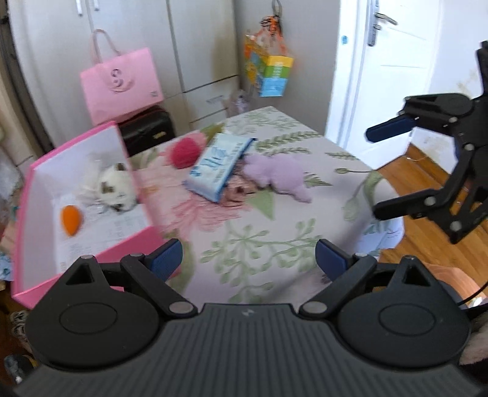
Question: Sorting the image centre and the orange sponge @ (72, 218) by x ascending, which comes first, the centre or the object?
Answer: the object

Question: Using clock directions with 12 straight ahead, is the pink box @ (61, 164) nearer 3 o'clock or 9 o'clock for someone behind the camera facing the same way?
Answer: 9 o'clock

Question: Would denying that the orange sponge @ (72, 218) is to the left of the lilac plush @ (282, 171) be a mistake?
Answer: yes

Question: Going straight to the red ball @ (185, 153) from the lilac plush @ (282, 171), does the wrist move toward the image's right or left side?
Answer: left

